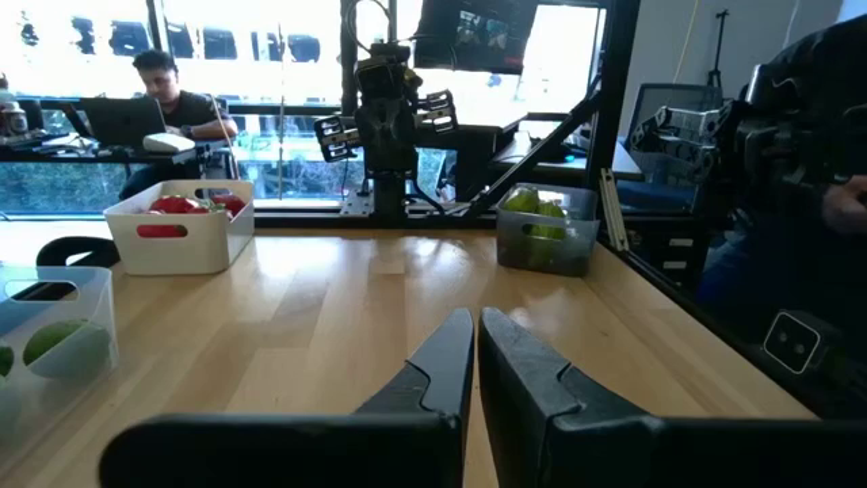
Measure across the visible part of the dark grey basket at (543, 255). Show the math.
True size ≈ 13.0 cm
Edge pixels: (498, 224), (596, 234)
Size in the image = √((596 − 498)² + (234 − 224)²) = 99 px
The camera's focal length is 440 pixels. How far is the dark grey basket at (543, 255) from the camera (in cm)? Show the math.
Depth = focal length × true size / size in the image = 440 × 13.0 / 99 = 57.8 cm
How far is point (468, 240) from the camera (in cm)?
72.9
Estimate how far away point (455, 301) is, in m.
0.527
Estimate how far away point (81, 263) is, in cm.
55.4
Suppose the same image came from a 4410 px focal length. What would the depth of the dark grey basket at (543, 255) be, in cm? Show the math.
Depth = focal length × true size / size in the image = 4410 × 13.0 / 99 = 579.1 cm
